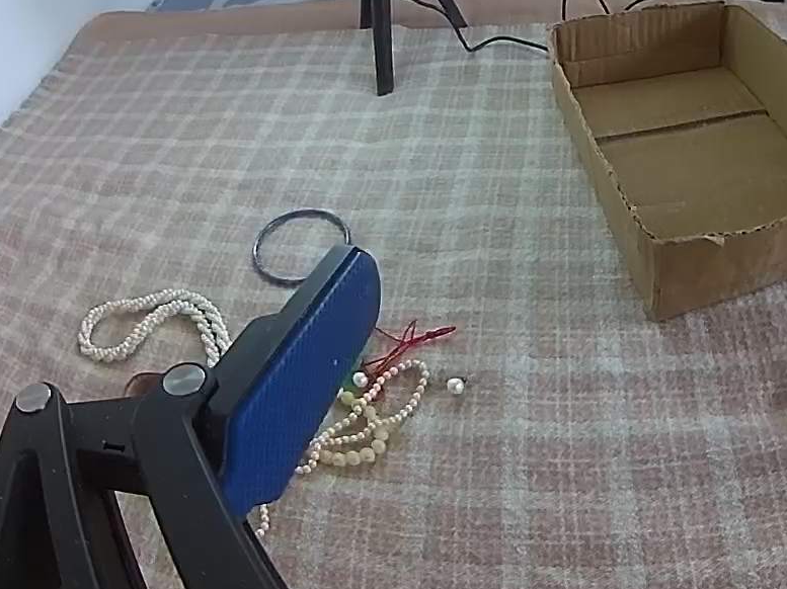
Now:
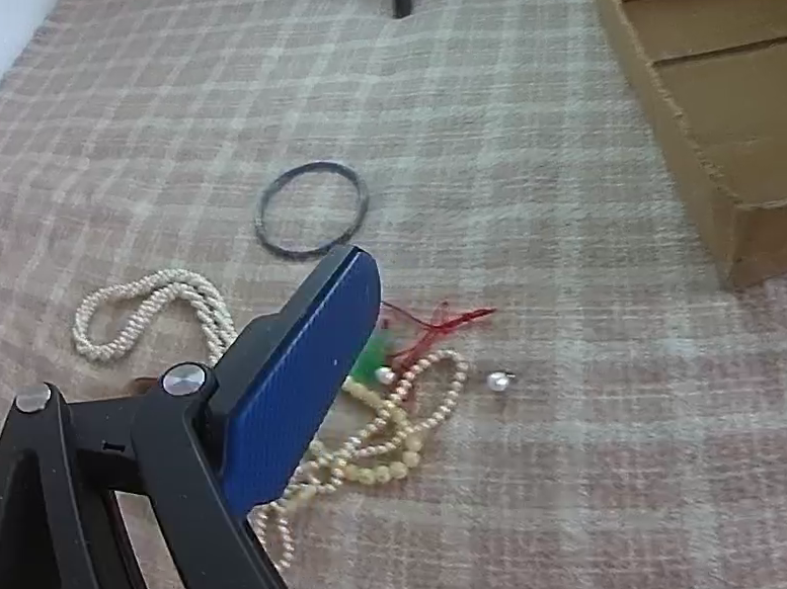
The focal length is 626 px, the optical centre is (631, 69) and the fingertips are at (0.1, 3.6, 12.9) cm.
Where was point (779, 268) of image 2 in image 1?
[697, 302]
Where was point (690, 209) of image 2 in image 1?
[624, 256]
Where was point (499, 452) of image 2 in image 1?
[454, 444]
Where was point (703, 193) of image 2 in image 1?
[633, 240]
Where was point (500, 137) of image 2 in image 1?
[467, 195]
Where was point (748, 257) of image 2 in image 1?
[666, 289]
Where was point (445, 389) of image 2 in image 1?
[411, 391]
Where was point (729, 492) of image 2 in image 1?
[649, 481]
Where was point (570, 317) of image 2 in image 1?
[518, 338]
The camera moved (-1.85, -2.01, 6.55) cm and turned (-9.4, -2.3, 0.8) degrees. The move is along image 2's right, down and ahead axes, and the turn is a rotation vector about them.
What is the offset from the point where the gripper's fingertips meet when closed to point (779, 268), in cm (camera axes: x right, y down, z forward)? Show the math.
Match in image 1: (697, 302)
Lens distortion: small
With the camera's turn undone = (697, 302) rotated by (9.4, 2.3, -0.8) degrees = (721, 191)
Disparity in y = 191 - 268 = -77 px
Pixels from centre = 191 - 69 = 122 px
Depth = (focal length * move down - pixels from centre * move ahead) / disparity = (626 * (-2.01) - 122 * 6.55) / (-77) = (-1258.26 - 799.1) / (-77) = -2057.36 / (-77) = 26.7 cm
Right of the camera: about 6.7 cm
Down from the camera: about 9.0 cm
From the fingertips = (right, down, depth) - fingertips = (6.7, 9.0, 26.7) - (0.1, 3.6, 12.9) = (6.6, 5.4, 13.8) cm
Would the fingertips close on that exact spot? no
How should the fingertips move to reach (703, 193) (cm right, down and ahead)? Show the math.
Match in image 1: (633, 240)
Lens distortion: small
With the camera's turn undone = (633, 240) rotated by (9.4, 2.3, -0.8) degrees = (659, 133)
Disparity in y = 133 - 193 = -60 px
Pixels from centre = 133 - 69 = 64 px
Depth = (focal length * move down - pixels from centre * move ahead) / disparity = (626 * (-2.01) - 64 * 6.55) / (-60) = (-1258.26 - 419.2) / (-60) = -1677.46 / (-60) = 28.0 cm
Right of the camera: about 3.3 cm
Down from the camera: about 5.7 cm
From the fingertips = (right, down, depth) - fingertips = (3.3, 5.7, 28.0) - (0.1, 3.6, 12.9) = (3.2, 2.1, 15.1) cm
Would the fingertips close on that exact spot? no
